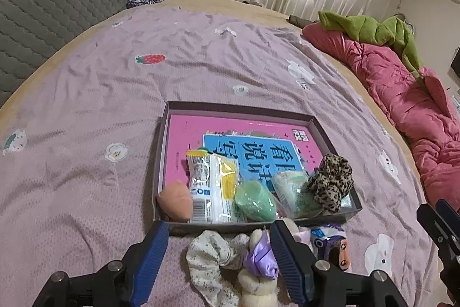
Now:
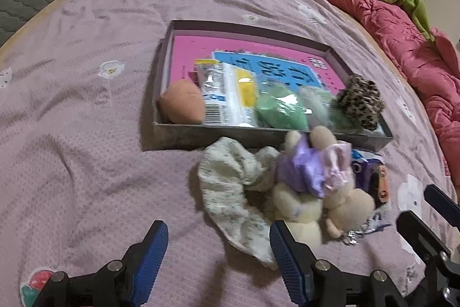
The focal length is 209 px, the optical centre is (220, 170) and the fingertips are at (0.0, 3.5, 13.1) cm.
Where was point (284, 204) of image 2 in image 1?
[245, 284]
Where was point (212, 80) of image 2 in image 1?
[199, 174]
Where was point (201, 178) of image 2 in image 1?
[189, 261]
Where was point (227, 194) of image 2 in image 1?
[208, 272]
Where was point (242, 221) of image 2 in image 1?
[218, 291]
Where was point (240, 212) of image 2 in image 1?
[216, 285]
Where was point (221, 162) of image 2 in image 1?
[203, 251]
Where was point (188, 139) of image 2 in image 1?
[180, 229]
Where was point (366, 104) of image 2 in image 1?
[328, 194]
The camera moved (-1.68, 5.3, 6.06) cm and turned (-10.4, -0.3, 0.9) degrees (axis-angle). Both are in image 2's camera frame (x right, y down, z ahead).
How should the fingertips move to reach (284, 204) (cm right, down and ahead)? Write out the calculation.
In image 1: (245, 284)
Lens distortion: large, but it has little effect on this depth
With the camera's turn undone = (245, 284) rotated by (10.4, 0.3, -0.9) degrees = (246, 238)
Disparity in x = 246 - 284 = -38 px
Pixels from centre = 246 - 220 = 26 px
Depth = (focal length * move right - pixels from centre * move ahead) / disparity = (209 * (-1.68) - 26 * 6.06) / (-38) = (-351.12 - 157.56) / (-38) = -508.68 / (-38) = 13.4 cm
Right of the camera ~ 4.3 cm
Down from the camera ~ 2.3 cm
From the fingertips = (right, down, depth) - fingertips = (4.3, 2.3, 13.4) - (0.0, 3.5, 13.1) = (4.3, -1.2, 0.3) cm
Would closing now pinch that exact spot? maybe
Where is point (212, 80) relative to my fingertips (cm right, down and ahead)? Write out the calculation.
In image 1: (199, 174)
Lens distortion: too large to triangulate
Depth ~ 21.1 cm
Right of the camera ~ -0.9 cm
Down from the camera ~ -9.7 cm
From the fingertips = (right, down, depth) - fingertips = (-0.9, -9.7, 21.1) - (0.0, 3.5, 13.1) = (-0.9, -13.2, 8.0) cm
Would closing now pinch that exact spot? no
